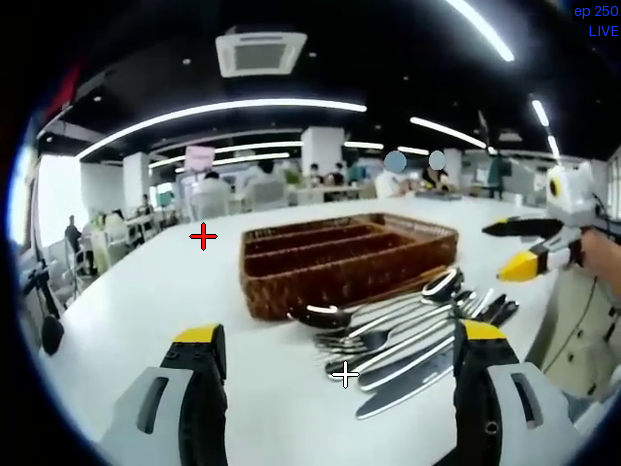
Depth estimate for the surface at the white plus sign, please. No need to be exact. Maybe 13cm.
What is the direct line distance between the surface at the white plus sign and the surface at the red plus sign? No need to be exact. About 67cm apart.
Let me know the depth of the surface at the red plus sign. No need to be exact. Approximately 62cm.
